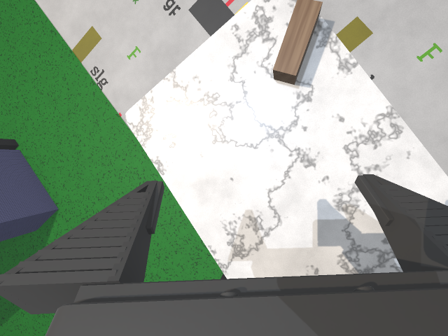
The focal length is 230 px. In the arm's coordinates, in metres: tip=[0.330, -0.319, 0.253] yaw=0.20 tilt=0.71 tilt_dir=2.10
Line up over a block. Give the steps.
Block: pixel (297, 41)
Going straight down, the gripper lands at: (274, 165)
Gap right in the picture ≈ 0.024 m
Gap up in the picture ≈ 0.121 m
Picture right, in the arm's axes = (cos(yaw), sin(yaw)) = (cos(0.20), sin(0.20)) = (0.980, 0.199)
Picture up, in the arm's axes = (-sin(yaw), cos(yaw)) = (-0.199, 0.980)
Move = gap right × picture right + gap up × picture up = 0.024 × (0.980, 0.199) + 0.121 × (-0.199, 0.980) = (-0.001, 0.123) m
New position = tip + move = (0.330, -0.319) + (-0.001, 0.123) = (0.329, -0.196) m
Distance to move = √((-0.001)² + 0.123²) = 0.123 m
Lined up already (within 0.02 m)? 0.123 ≥ 0.02, so no
